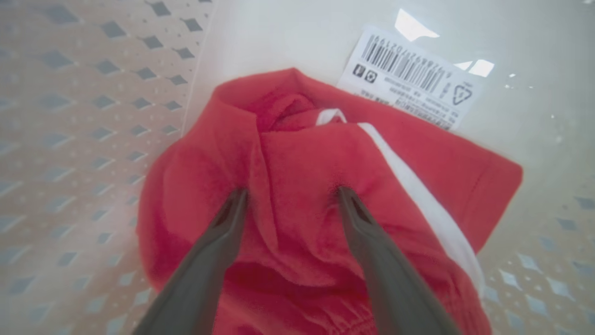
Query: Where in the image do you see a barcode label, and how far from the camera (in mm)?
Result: (409, 75), 141 mm
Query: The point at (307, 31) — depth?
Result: 137 mm
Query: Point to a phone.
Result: Can't see any phone
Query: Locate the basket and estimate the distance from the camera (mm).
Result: (93, 93), 93 mm
